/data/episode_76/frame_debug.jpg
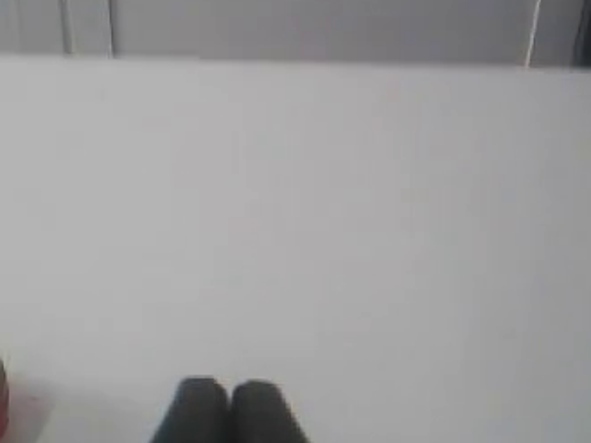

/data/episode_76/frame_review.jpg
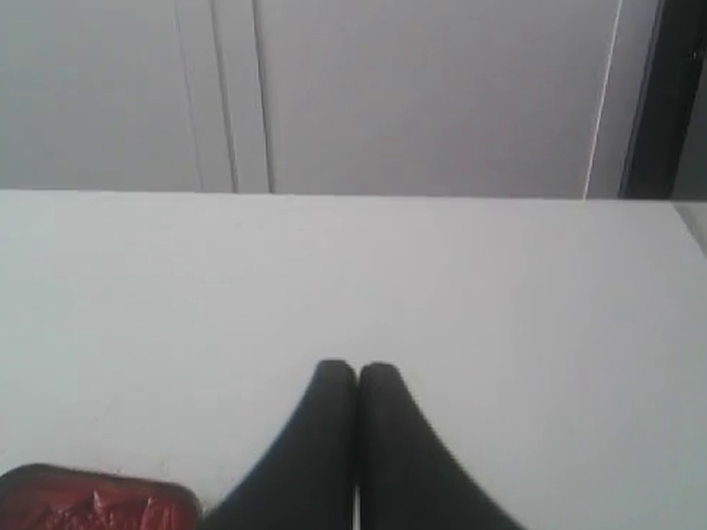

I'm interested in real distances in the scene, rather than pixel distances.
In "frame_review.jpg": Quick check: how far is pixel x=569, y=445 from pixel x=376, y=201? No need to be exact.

About 36 cm

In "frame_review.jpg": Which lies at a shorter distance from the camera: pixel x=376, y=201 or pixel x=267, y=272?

Pixel x=267, y=272

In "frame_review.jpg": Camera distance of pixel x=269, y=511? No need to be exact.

About 7 cm

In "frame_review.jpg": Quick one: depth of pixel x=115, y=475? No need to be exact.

About 45 cm

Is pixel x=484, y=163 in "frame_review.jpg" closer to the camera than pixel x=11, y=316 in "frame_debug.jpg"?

No

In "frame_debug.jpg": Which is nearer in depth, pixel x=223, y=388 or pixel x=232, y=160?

Pixel x=223, y=388

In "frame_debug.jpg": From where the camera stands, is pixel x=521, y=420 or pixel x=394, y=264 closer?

Pixel x=521, y=420

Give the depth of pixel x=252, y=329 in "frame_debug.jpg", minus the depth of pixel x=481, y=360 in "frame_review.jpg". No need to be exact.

-12 cm

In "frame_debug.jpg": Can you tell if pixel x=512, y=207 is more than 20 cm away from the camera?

Yes

